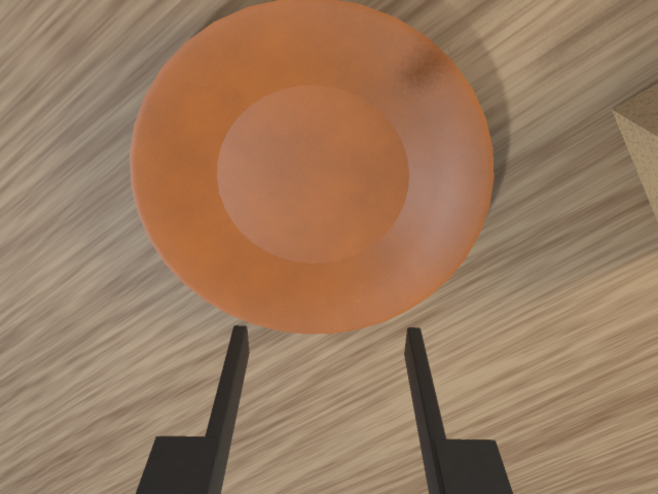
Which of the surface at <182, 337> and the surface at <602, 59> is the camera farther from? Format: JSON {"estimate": "surface at <182, 337>"}
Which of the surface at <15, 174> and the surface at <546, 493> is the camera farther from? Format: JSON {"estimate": "surface at <546, 493>"}
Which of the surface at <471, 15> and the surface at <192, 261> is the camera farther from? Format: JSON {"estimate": "surface at <192, 261>"}
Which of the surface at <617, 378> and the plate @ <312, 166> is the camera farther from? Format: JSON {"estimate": "surface at <617, 378>"}
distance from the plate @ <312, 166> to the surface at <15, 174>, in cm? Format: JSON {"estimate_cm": 15.4}
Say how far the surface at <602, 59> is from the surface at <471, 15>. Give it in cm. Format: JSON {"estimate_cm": 6.6}
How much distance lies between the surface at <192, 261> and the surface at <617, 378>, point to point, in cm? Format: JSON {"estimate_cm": 28.5}
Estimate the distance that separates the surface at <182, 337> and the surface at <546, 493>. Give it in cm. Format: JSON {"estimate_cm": 31.3}
